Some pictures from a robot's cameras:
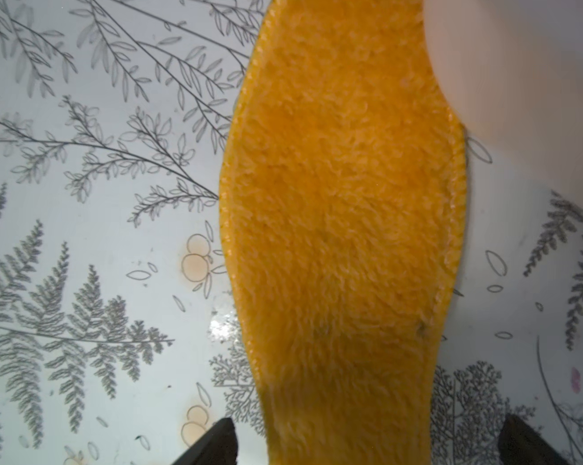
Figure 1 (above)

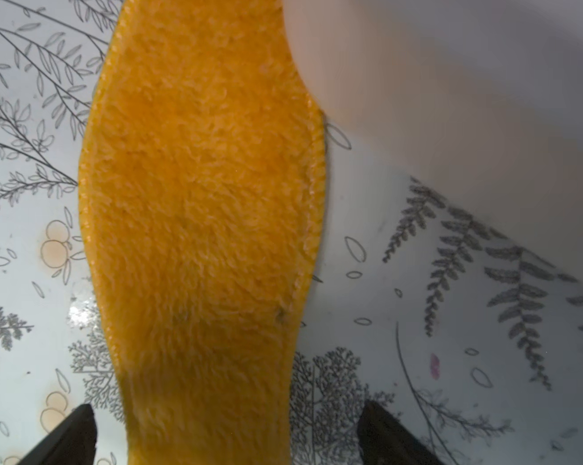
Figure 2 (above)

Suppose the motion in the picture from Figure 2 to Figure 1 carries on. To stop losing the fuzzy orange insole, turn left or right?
right
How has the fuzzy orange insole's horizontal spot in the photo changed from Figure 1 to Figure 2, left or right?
left
